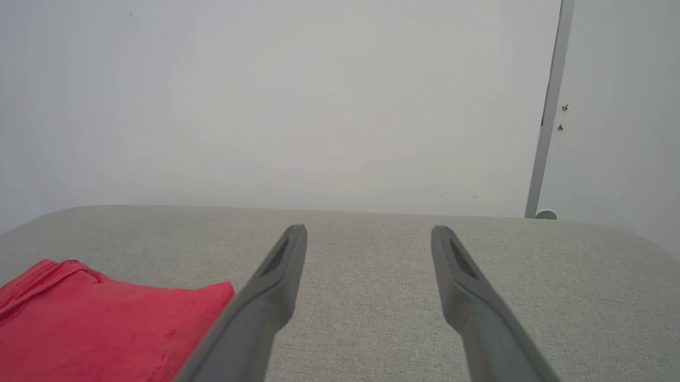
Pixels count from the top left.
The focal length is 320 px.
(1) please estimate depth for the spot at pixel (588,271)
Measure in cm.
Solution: 32.4 centimetres from the camera.
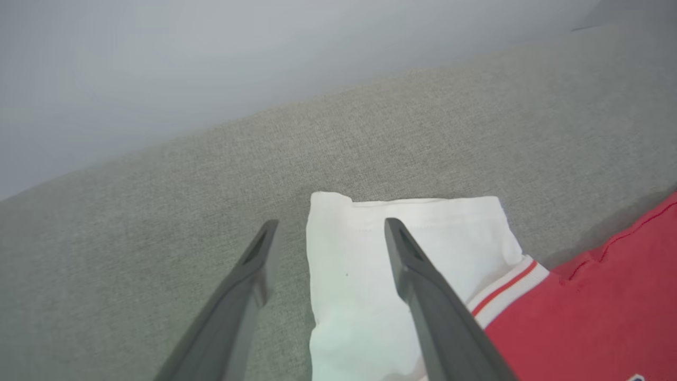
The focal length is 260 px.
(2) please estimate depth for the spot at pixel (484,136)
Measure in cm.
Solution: 23.3 centimetres from the camera.
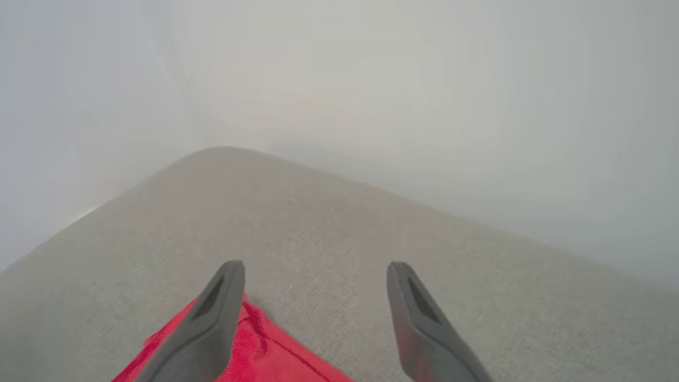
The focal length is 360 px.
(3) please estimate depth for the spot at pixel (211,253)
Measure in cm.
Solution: 41.3 centimetres from the camera.
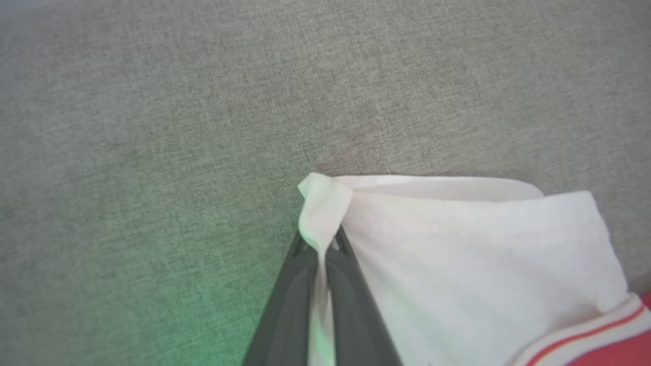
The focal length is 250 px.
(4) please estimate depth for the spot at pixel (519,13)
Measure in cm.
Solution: 12.0 centimetres from the camera.
